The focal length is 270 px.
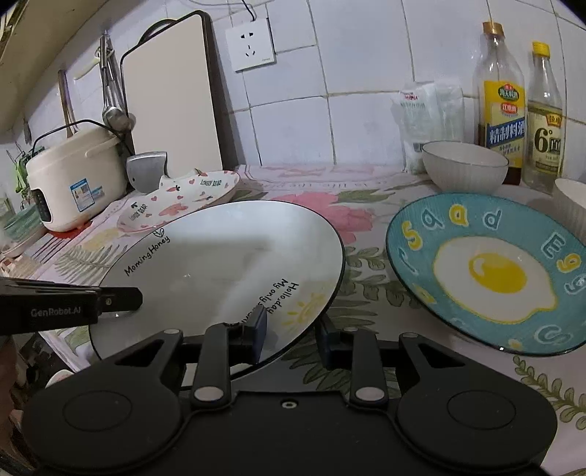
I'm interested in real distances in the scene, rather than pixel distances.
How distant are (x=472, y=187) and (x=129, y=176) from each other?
687 mm

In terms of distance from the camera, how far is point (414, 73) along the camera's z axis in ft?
1.061

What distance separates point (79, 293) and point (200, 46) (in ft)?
1.585

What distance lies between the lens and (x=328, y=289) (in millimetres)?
147

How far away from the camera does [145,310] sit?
182 mm

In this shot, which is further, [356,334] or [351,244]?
[351,244]

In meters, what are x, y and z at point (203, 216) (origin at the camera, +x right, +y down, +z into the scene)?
(-0.078, -0.035, 0.244)

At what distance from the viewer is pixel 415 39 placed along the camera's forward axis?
0.942 feet

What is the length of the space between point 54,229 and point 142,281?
51.7 centimetres

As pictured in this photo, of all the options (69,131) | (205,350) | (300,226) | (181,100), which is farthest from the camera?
(69,131)

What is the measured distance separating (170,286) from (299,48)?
414 mm

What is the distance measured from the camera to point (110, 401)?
0.047 metres

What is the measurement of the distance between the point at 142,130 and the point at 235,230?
475 mm

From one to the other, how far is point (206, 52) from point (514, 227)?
1.756 feet

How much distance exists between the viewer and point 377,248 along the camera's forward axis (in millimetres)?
237

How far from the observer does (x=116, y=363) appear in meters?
0.064

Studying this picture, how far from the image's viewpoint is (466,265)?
0.187m

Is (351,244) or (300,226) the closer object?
(300,226)

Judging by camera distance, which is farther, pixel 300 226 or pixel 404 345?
pixel 300 226

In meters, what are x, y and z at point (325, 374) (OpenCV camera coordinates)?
(0.021, 0.069, 0.146)

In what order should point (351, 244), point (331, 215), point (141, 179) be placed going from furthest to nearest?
point (141, 179) → point (331, 215) → point (351, 244)

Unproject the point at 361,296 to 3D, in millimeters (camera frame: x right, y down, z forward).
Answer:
(53, 30, 193)

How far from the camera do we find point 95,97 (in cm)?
54.7
